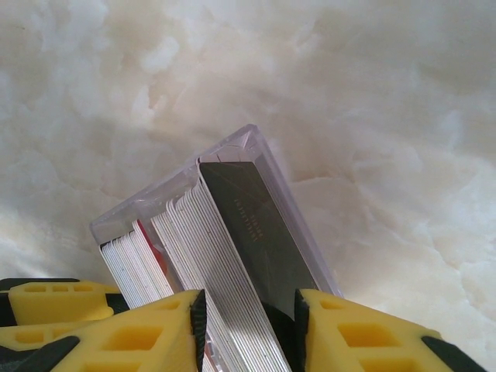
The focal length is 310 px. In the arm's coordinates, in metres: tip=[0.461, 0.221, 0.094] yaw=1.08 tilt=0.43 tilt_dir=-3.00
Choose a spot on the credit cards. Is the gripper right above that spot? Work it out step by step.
Credit cards: at (198, 233)
Where the gripper would land: (255, 294)
Error right in the image ≈ -0.022 m
Error up in the image ≈ 0.018 m
Image right, in the arm's axes = (cos(yaw), sin(yaw)) = (cos(1.08), sin(1.08)) = (0.471, 0.882)
Image up, in the arm's axes = (-sin(yaw), cos(yaw)) = (-0.882, 0.471)
Move = error right * image right + error up * image up = -0.022 * (0.471, 0.882) + 0.018 * (-0.882, 0.471) = (-0.026, -0.011) m
New position = tip + move = (0.461, 0.221) + (-0.026, -0.011) = (0.435, 0.210) m
Length of the move = sqrt((-0.026)^2 + (-0.011)^2) = 0.028 m
Lined up (within 0.02 m)? 0.028 >= 0.02, so no
